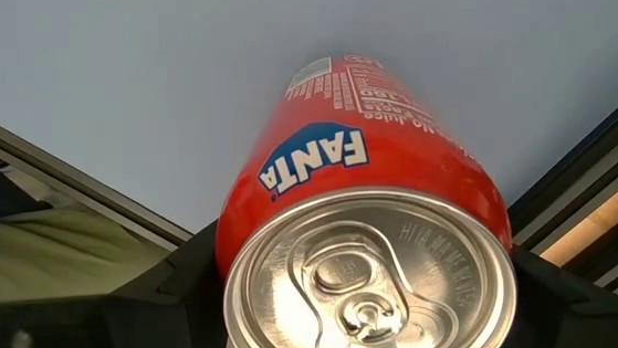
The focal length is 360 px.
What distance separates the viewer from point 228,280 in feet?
0.216

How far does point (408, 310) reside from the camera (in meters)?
0.069

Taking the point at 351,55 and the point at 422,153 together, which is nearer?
the point at 422,153

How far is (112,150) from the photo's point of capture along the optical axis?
0.206 m

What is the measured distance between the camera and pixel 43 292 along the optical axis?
1.083ft

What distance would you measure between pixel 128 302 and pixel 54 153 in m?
0.205

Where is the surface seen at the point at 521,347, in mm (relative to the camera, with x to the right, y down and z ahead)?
(44, 36, 71)

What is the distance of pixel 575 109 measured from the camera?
0.538ft

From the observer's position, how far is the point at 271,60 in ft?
0.570

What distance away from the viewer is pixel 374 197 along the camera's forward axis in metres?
0.061

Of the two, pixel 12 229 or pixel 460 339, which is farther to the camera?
pixel 12 229

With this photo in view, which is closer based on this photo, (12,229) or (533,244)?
(533,244)

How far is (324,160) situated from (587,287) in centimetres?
5.5

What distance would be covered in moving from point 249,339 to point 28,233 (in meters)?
0.365

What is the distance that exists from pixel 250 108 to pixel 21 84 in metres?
0.126

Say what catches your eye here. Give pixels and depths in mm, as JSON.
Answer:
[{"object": "Fanta can", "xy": [364, 243], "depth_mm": 65}]

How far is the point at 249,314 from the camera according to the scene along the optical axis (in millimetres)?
70

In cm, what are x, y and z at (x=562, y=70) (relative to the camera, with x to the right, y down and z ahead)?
(11.5, -4.7, 15.8)
